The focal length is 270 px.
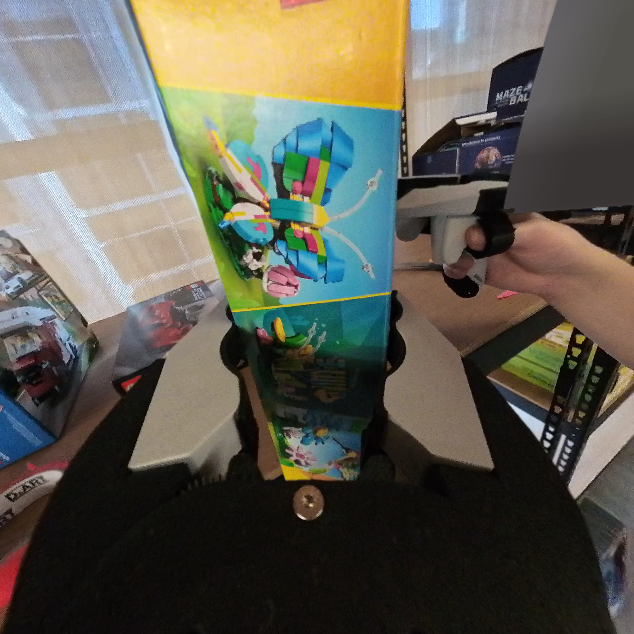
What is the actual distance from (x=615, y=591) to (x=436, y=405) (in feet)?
2.414

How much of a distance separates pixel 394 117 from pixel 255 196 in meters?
0.041

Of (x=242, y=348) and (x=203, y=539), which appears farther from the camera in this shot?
(x=242, y=348)

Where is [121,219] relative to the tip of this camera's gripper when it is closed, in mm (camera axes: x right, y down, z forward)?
(-434, -202, 438)

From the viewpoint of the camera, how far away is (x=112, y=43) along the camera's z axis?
49.4 cm

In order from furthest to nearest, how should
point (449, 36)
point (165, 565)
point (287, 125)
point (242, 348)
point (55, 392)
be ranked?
point (449, 36) > point (55, 392) > point (242, 348) > point (287, 125) > point (165, 565)

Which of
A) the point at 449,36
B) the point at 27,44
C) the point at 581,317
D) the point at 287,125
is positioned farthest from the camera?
the point at 449,36

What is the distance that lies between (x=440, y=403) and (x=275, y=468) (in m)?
0.190

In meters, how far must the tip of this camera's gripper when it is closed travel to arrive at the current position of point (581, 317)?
0.256

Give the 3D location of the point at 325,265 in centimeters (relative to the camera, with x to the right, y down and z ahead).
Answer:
(0.3, -1.7, 8.6)

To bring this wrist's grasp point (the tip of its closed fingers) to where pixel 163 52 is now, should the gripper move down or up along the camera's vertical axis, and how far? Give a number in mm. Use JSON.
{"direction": "up", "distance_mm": 45}

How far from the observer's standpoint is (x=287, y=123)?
2.61 inches

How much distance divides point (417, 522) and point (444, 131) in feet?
3.065

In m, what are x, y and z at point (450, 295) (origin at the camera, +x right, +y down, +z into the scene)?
(0.196, -0.031, 0.389)

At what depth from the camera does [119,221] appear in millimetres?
590

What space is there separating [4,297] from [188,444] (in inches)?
17.38

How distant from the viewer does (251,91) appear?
0.208ft

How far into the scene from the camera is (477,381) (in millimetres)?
80

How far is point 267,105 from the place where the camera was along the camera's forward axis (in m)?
0.065

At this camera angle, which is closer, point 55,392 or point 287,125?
point 287,125

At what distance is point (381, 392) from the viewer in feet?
0.251

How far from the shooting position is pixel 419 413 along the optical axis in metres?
0.071

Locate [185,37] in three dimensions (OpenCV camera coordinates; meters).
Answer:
(-0.029, -0.062, 0.059)

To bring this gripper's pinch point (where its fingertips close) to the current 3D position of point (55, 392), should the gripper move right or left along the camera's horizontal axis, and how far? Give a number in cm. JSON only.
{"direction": "left", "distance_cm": 32.6}

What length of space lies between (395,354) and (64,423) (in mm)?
421

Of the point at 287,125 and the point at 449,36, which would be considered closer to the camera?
the point at 287,125

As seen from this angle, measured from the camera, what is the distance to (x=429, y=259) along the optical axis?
527 millimetres
